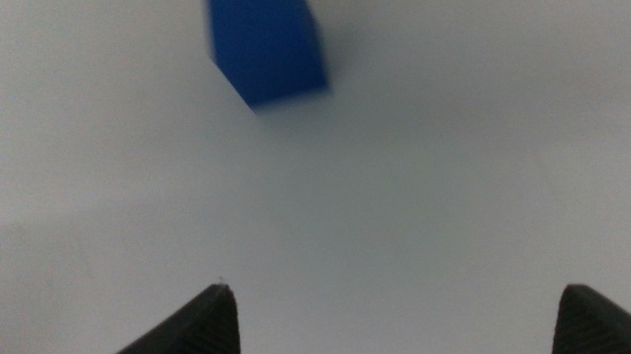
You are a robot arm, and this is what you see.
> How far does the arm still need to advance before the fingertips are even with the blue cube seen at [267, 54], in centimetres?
17.3 cm
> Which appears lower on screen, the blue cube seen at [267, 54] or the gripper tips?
the gripper tips
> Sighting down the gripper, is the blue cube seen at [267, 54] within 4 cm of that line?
no
